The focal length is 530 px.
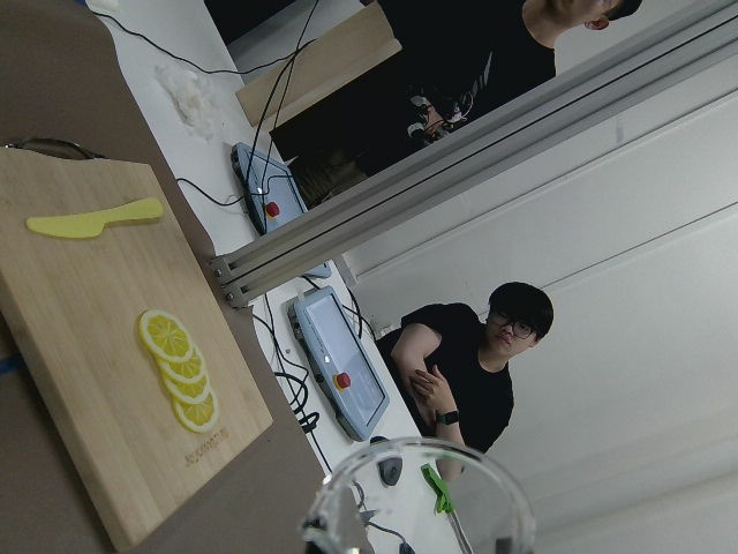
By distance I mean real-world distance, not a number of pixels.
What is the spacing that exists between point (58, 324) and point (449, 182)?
0.384 m

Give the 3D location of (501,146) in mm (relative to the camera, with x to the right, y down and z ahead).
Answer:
(134, -132, 545)

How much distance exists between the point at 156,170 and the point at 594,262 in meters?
2.130

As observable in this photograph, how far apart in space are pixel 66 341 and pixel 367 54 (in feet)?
3.219

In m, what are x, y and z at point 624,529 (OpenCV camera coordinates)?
(1.027, 1.026, 2.148)

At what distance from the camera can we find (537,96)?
0.529 metres

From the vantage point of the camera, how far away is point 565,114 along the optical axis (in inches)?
20.67

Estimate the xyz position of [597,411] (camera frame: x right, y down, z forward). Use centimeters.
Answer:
(105.8, 63.3, 247.9)

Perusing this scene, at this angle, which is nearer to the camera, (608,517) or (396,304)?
(608,517)

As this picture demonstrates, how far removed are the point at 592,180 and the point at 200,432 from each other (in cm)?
220.4

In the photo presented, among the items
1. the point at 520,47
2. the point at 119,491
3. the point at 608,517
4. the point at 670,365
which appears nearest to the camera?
the point at 119,491

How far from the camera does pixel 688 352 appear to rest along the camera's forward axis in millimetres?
2348

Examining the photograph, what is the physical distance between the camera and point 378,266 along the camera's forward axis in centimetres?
258.5

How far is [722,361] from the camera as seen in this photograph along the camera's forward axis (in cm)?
232.4

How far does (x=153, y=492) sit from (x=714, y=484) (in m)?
2.353

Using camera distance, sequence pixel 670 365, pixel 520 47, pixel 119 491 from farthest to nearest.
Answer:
1. pixel 670 365
2. pixel 520 47
3. pixel 119 491

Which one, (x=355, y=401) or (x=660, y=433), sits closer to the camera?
(x=355, y=401)

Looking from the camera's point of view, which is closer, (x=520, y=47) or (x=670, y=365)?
(x=520, y=47)

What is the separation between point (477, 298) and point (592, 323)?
1.701 ft

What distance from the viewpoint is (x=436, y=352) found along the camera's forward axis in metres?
1.652

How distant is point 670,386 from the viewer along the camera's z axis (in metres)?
2.389

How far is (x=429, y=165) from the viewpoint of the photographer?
568 mm

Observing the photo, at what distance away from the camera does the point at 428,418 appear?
1.528m
